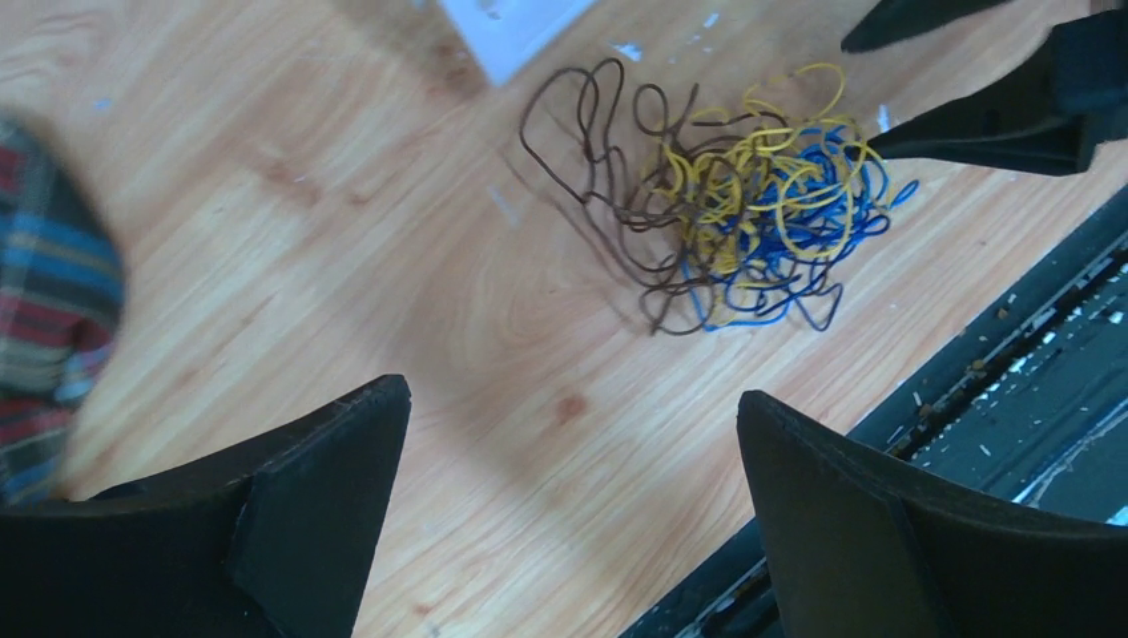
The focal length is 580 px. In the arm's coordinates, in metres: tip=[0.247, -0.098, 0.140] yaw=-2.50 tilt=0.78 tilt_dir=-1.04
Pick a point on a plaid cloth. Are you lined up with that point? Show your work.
Plaid cloth: pixel (60, 265)
Spot straight below the gripper: (544, 334)
Offset right in the image: about -0.199 m
Offset up in the image: about 0.030 m
Image right, in the arm's axes = (cos(yaw), sin(yaw)) = (cos(-2.50), sin(-2.50)) = (-0.801, -0.598)
Image up, in the arm's axes = (-sin(yaw), cos(yaw)) = (0.598, -0.801)
Move = offset right * image right + offset up * image up = -0.199 * (-0.801, -0.598) + 0.030 * (0.598, -0.801) = (0.177, 0.095) m
New position = tip + move = (0.247, -0.098) + (0.177, 0.095) = (0.424, -0.003) m
Distance to move = sqrt(0.177^2 + 0.095^2) = 0.201 m
Lined up (within 0.02 m)? 0.201 >= 0.02, so no
